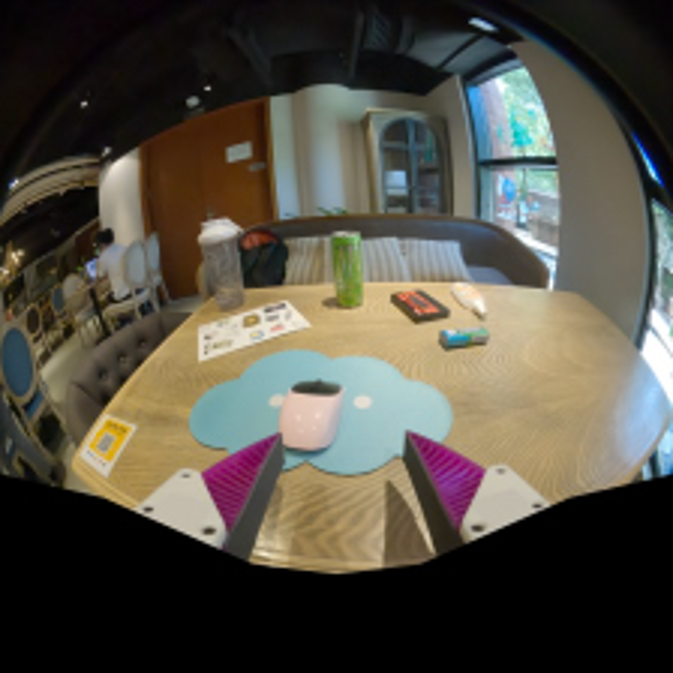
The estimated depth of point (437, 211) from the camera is 242.6 cm.
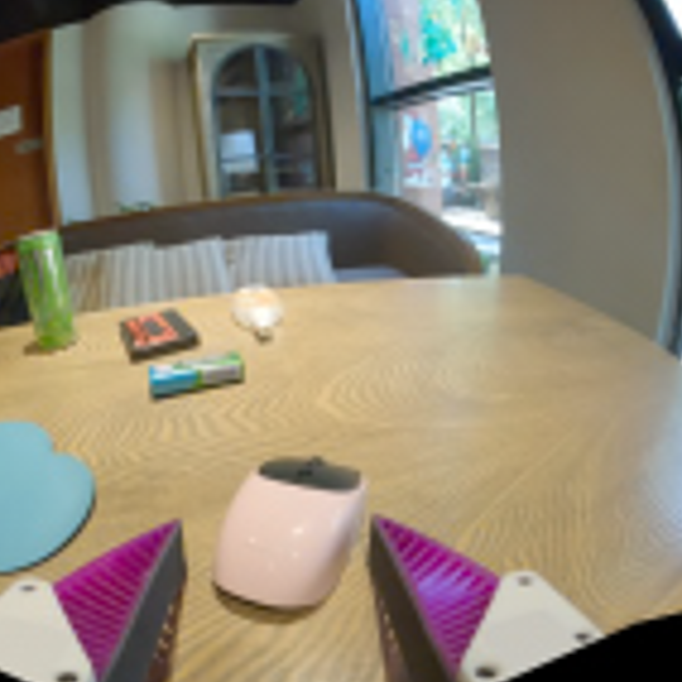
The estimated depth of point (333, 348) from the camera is 43.2 cm.
